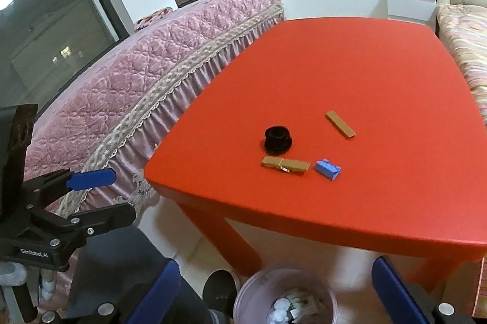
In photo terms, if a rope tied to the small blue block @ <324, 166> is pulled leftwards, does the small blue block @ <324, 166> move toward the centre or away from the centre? toward the centre
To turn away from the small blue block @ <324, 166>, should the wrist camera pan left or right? left
